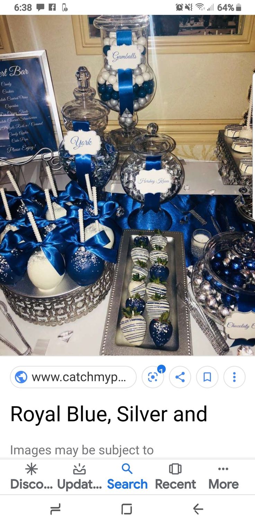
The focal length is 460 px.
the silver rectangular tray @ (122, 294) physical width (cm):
13.5
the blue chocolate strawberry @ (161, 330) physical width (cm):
4.0
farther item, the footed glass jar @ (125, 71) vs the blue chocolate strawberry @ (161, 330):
footed glass jar
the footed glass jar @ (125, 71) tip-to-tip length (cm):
30.5
